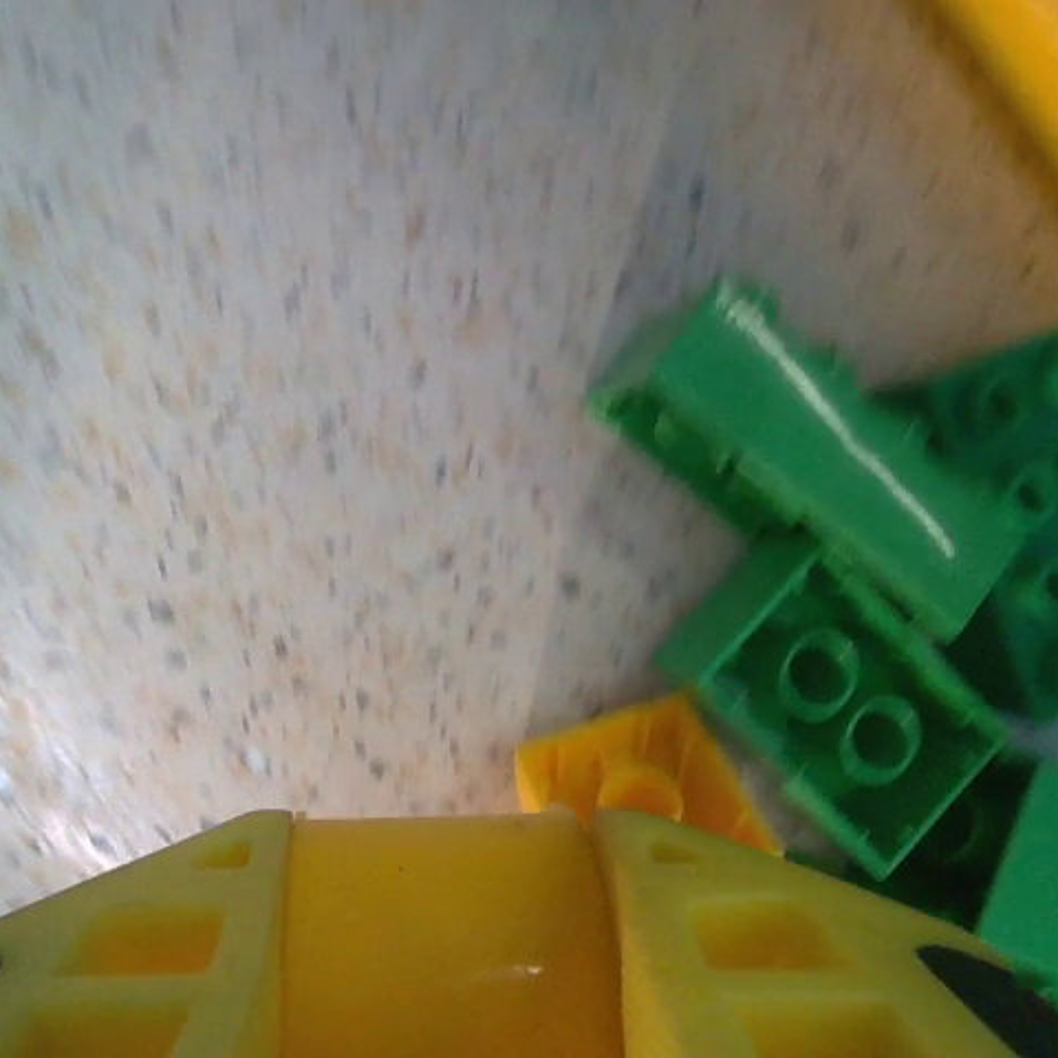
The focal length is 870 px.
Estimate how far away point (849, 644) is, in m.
0.14
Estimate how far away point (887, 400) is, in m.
0.16
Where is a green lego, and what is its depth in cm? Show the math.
Position in the image: (794, 651)
Endpoints: (724, 584), (948, 806)
Size in the image = sqrt((948 - 724)**2 + (806 - 584)**2) = 315 px
Real size ~ 5.0 cm
Depth = focal length * real size / size in the image = 870 * 5.0 / 315 = 13.8 cm
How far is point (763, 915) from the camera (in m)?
0.07
